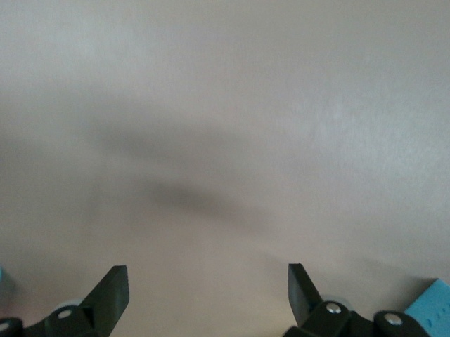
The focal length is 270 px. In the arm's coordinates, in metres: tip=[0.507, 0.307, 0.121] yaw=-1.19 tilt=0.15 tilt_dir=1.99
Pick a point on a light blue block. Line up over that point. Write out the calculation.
Light blue block: pixel (430, 309)
Going straight down, the gripper lands at: (232, 212)
Offset right in the picture ≈ 0.188 m
Offset up in the picture ≈ -0.084 m
Picture right, in the arm's axes = (cos(yaw), sin(yaw)) = (cos(-1.19), sin(-1.19)) = (0.372, -0.928)
Picture up, in the arm's axes = (-sin(yaw), cos(yaw)) = (0.928, 0.372)
Move = offset right × picture right + offset up × picture up = 0.188 × (0.372, -0.928) + (-0.084) × (0.928, 0.372) = (-0.008, -0.206) m
Goal = tip + move = (0.507, 0.307) + (-0.008, -0.206) = (0.499, 0.101) m
Length of the move = √((-0.008)² + (-0.206)²) = 0.206 m
Lined up to begin with (within 0.02 m)? 0.206 ≥ 0.02, so no
